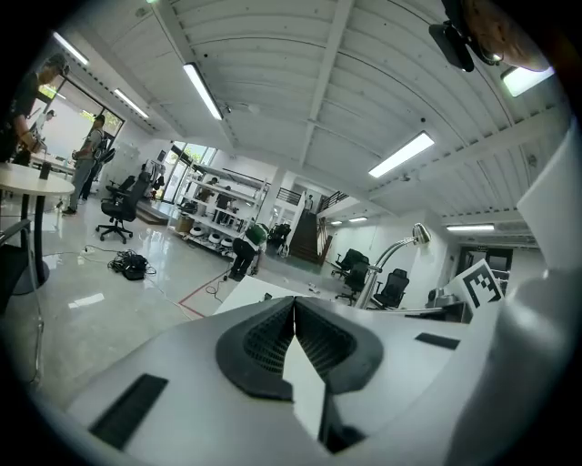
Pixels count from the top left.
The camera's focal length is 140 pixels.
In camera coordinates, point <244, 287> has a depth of 0.49 metres.
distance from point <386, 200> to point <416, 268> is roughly 1.78 metres
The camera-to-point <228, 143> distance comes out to 3.05 metres.
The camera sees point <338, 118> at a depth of 1.59 metres.
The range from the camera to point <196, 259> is 2.07 metres.
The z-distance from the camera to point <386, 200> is 3.08 metres.
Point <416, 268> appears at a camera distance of 2.29 metres.
